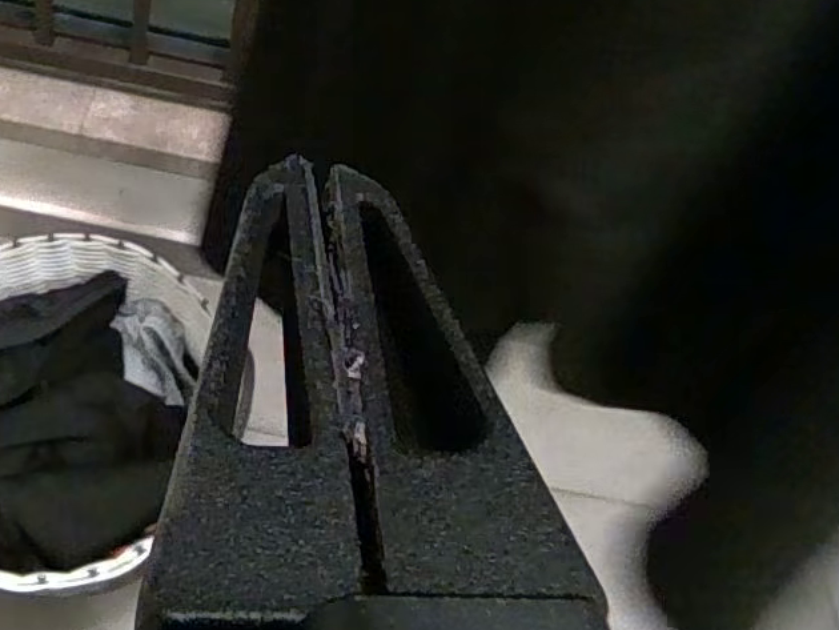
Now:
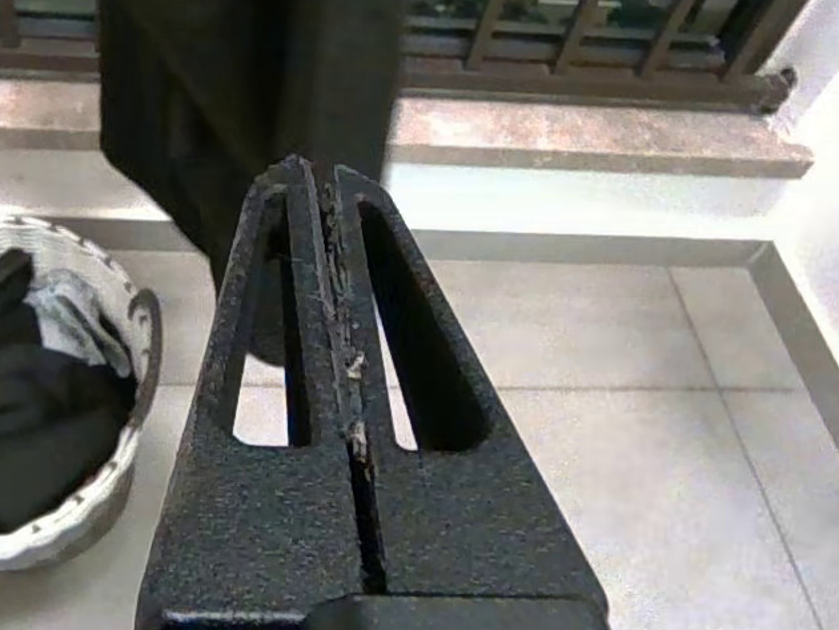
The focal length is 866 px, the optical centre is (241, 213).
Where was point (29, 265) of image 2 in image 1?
[123, 290]
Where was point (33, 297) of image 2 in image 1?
[121, 322]
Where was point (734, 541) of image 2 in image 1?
out of view
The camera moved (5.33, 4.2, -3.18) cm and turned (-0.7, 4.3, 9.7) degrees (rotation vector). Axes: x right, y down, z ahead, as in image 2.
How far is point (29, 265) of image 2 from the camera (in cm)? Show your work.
Match in image 1: (123, 290)
Lens distortion: small
Without the rotation = (123, 290) rotated by (0.7, -4.3, -9.7) degrees = (71, 305)
Shift in x = 71 - 29 = 42 px
Pixels from centre = 71 - 241 = -170 px
Depth = (focal length * move right - pixels from centre * move ahead) / shift = (866 * 5.33 - (-170) * (-3.18)) / 42 = (4615.78 - 540.6) / 42 = 4075.18 / 42 = 97.0 cm
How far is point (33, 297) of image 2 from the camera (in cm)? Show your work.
Match in image 1: (121, 322)
Lens distortion: small
Without the rotation = (121, 322) rotated by (0.7, -4.3, -9.7) degrees = (74, 337)
Shift in x = 74 - 33 = 41 px
Pixels from centre = 74 - 241 = -167 px
Depth = (focal length * move right - pixels from centre * move ahead) / shift = (866 * 5.33 - (-167) * (-3.18)) / 41 = (4615.78 - 531.06) / 41 = 4084.72 / 41 = 99.6 cm
